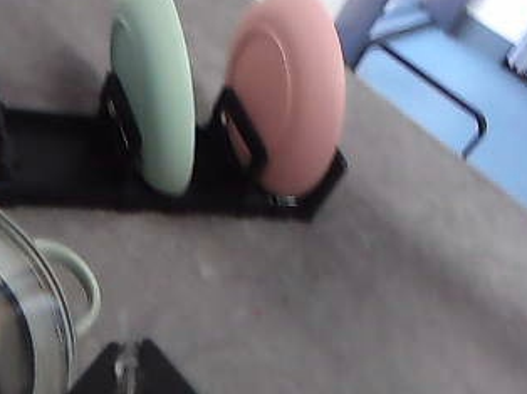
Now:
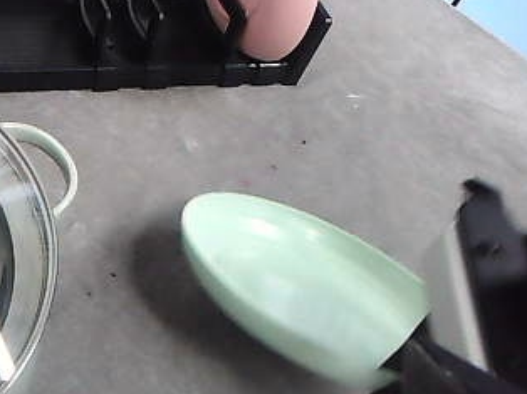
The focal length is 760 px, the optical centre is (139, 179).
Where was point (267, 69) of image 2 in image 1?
[283, 206]
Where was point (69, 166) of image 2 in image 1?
[92, 286]
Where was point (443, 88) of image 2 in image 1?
[453, 237]
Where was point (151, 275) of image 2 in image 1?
out of view
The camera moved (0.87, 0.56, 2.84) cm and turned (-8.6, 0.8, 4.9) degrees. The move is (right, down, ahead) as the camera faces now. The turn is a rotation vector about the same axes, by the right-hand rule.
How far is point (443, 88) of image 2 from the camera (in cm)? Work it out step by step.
Same point in image 1: (453, 237)
Lens distortion: small
Corrected for the turn = (453, 237) rotated by (8.6, -0.8, -4.9) degrees = (440, 96)
Parallax in y = 96 - 88 = 8 px, too small to triangulate
Depth ≈ 82.6 cm
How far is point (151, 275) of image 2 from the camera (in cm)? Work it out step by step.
Same point in image 1: out of view, so can't triangulate
Depth ≈ 55.2 cm
